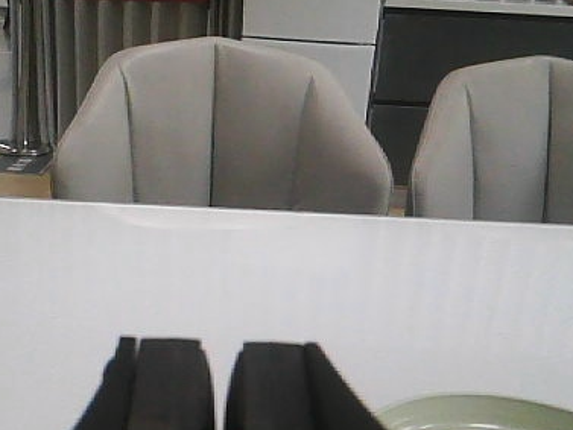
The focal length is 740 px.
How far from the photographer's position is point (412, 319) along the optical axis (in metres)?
0.651

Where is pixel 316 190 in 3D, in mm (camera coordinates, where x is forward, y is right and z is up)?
(1142, 46, 37)

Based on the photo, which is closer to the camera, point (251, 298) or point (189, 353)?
point (189, 353)

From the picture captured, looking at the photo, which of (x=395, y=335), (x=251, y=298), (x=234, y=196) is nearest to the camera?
(x=395, y=335)

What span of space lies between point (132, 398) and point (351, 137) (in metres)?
1.048

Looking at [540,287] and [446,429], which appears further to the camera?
[540,287]

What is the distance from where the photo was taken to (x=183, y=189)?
1172 mm

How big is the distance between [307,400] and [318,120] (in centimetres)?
106.5

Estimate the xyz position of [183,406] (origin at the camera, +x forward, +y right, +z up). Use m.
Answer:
(0.092, -0.013, -0.024)

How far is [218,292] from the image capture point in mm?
672

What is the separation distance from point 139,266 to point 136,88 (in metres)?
0.489

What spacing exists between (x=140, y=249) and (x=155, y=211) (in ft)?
0.423

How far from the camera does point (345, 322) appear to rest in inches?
24.97

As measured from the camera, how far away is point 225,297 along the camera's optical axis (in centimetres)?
66.6

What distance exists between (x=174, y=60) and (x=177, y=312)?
25.20 inches

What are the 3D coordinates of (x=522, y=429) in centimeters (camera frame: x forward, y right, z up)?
(47.1, 14.2, -13.1)

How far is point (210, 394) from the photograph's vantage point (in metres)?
0.097

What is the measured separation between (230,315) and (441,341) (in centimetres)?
17.3

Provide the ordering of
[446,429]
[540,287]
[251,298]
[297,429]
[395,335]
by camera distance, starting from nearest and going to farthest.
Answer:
1. [297,429]
2. [446,429]
3. [395,335]
4. [251,298]
5. [540,287]

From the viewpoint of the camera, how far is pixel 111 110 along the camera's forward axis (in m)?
1.100

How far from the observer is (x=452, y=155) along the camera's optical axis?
117.4 centimetres

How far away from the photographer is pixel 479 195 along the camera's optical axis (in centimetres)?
121.6

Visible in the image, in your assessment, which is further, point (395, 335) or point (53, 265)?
point (53, 265)
